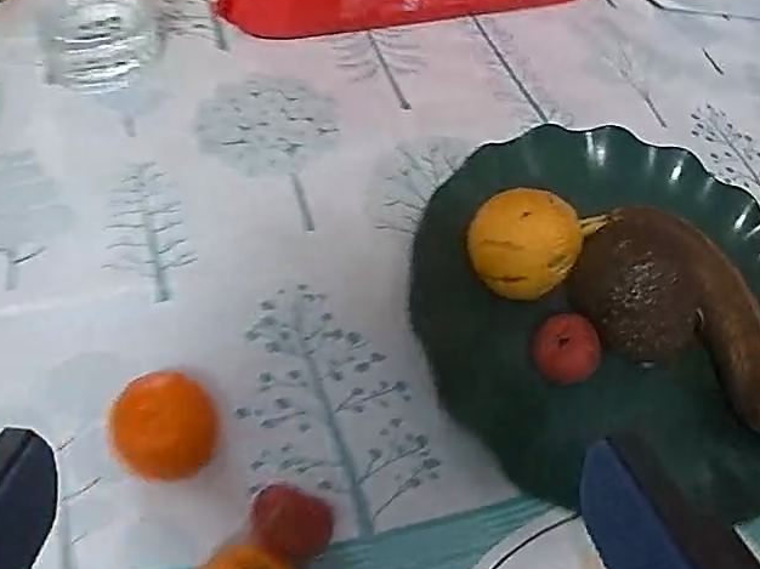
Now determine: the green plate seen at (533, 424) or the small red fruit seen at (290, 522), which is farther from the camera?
The green plate.
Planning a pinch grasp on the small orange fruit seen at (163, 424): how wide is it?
~4.5 centimetres.
